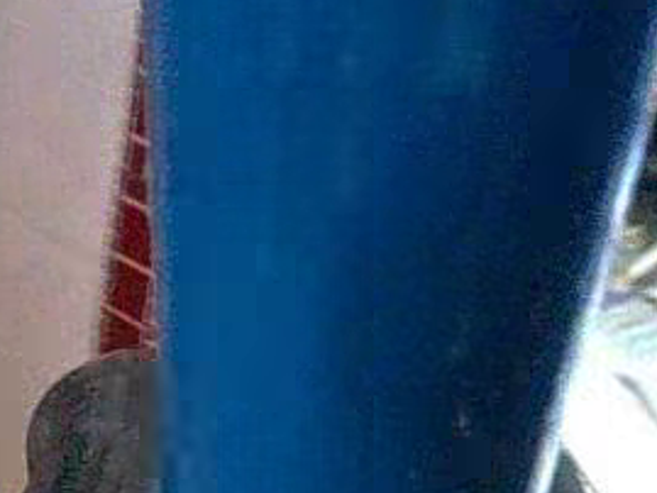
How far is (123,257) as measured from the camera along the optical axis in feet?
2.638

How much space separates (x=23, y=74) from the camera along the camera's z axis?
83.4 cm

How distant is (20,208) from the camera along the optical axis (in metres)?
0.867

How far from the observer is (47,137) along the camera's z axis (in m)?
0.832

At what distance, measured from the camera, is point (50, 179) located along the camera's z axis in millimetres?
840
